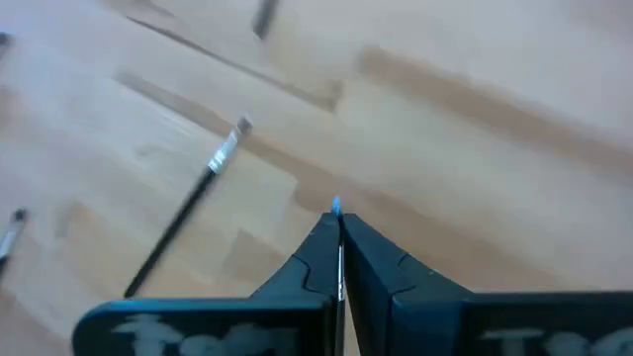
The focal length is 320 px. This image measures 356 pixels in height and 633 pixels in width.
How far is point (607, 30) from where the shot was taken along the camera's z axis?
0.163 metres

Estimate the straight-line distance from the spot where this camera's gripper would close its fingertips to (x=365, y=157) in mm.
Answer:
85

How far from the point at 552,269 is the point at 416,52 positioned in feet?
0.445

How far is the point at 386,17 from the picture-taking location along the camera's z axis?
18.6 centimetres

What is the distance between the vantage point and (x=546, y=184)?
0.167 m

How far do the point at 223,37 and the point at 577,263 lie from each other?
24.0cm

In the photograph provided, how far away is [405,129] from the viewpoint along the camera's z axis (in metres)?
0.182

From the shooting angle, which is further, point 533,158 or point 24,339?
point 24,339

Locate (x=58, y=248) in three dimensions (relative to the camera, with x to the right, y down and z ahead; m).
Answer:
(-0.186, 0.053, 0.232)

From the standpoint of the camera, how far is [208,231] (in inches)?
8.13

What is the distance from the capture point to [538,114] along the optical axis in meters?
0.168

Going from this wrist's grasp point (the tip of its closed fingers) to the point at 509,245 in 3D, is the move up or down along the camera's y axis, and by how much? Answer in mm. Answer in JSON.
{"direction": "down", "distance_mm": 19}

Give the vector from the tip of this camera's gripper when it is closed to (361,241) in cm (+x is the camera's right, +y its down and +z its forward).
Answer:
(0.1, -0.1, -2.6)

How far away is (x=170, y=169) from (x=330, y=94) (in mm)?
116

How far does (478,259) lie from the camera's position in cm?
17.2

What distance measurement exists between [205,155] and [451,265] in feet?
0.530

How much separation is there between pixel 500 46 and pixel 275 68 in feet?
0.420

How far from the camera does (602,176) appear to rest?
0.161 metres

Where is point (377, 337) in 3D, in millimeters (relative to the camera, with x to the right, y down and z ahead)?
(14, 36, 70)

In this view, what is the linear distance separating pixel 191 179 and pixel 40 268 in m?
0.141

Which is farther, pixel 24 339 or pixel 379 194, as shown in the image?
pixel 24 339

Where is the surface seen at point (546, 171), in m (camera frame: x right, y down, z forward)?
(0.121, -0.002, 0.167)

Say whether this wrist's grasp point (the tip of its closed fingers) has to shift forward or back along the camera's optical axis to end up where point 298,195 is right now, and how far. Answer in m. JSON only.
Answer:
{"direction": "forward", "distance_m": 0.085}

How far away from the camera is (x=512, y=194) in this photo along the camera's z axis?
0.170 meters

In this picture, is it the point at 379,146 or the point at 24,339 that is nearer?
the point at 379,146
